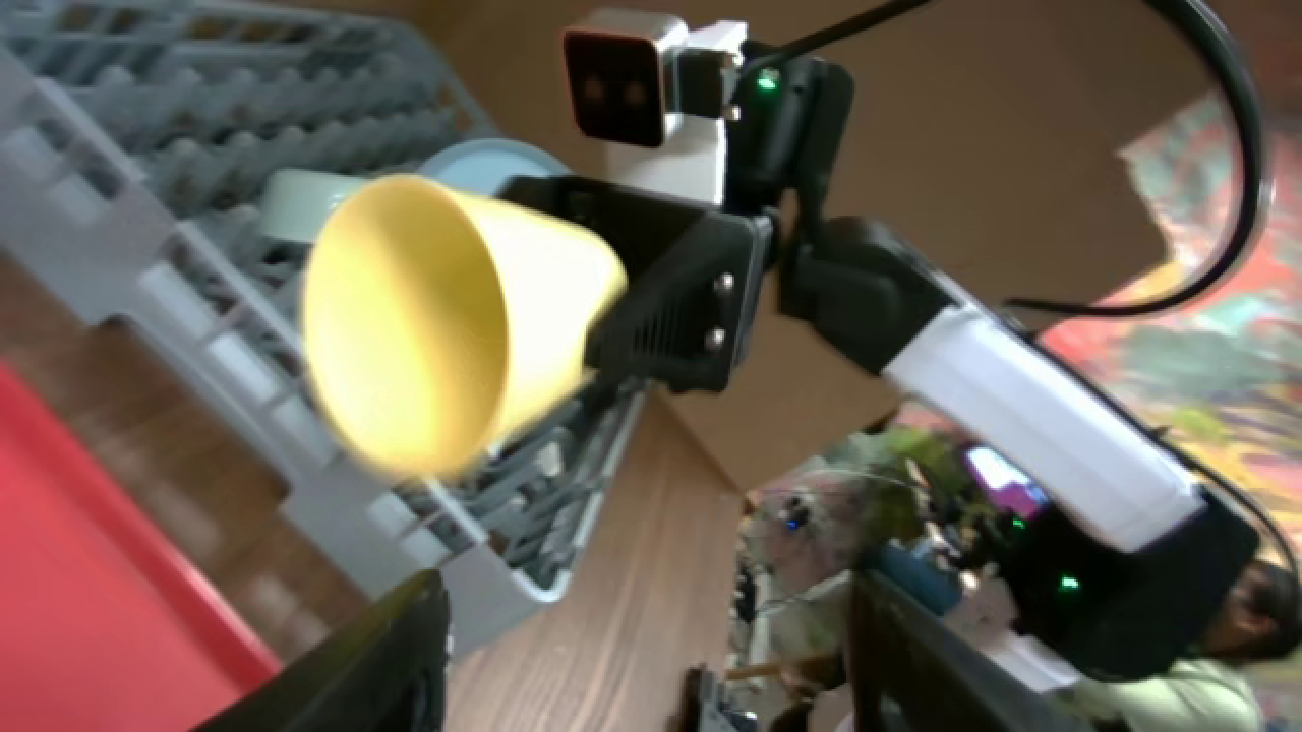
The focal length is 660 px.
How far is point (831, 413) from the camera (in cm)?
96.5
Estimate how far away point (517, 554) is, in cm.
50.8
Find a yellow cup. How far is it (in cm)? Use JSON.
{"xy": [462, 285], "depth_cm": 18.6}
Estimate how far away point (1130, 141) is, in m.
0.769
